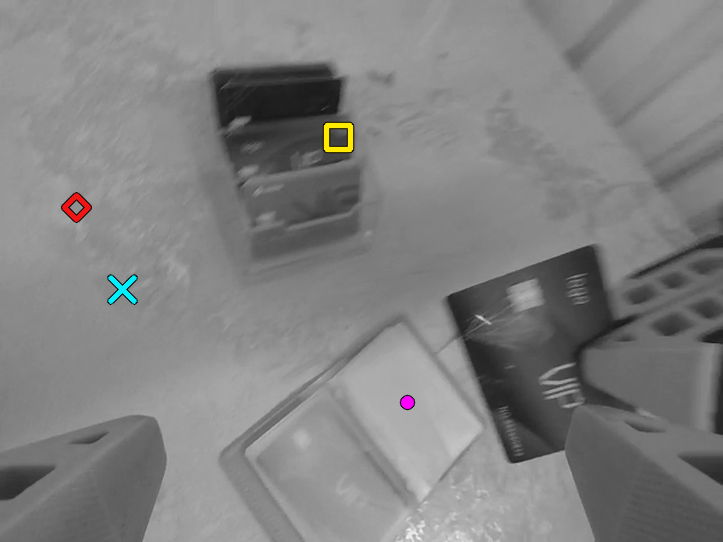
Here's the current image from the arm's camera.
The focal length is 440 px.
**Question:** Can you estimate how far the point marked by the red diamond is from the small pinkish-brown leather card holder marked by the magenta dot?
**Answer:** ~9.9 in

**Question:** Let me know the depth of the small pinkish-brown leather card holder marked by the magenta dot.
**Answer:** ~11.7 in

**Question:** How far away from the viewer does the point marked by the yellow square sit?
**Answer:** ~12.3 in

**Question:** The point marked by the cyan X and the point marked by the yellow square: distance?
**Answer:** ~6.8 in

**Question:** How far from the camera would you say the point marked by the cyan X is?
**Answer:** ~10.6 in

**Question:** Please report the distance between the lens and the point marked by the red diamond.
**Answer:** ~11.0 in

